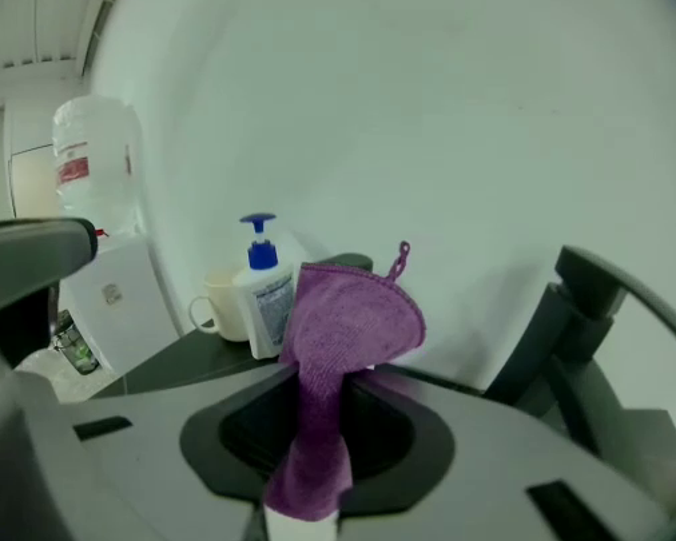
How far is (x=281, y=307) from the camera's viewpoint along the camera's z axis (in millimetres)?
223

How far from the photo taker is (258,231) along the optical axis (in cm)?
19.4

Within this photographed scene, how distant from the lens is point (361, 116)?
0.16 m

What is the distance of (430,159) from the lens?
14.9 cm

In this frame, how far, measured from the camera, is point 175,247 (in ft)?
1.37

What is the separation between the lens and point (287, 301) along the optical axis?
0.760 feet

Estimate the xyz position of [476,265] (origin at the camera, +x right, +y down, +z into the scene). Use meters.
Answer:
(0.125, -0.004, 0.166)

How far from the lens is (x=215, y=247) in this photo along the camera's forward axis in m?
0.33

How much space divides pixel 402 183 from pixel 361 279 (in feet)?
0.37

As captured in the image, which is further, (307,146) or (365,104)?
(307,146)

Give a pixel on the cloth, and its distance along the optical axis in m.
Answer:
[349,318], 0.097 m

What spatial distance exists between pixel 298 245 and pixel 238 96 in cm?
21.8

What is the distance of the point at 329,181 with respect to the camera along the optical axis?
0.20 m

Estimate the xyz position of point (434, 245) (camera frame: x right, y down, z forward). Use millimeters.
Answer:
(89, -23, 177)

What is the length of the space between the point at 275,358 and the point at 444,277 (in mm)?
214

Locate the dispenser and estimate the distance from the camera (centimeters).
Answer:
(262, 290), 19.8 centimeters

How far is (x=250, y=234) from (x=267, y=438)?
261 mm

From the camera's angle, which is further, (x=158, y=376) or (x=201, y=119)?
(x=201, y=119)
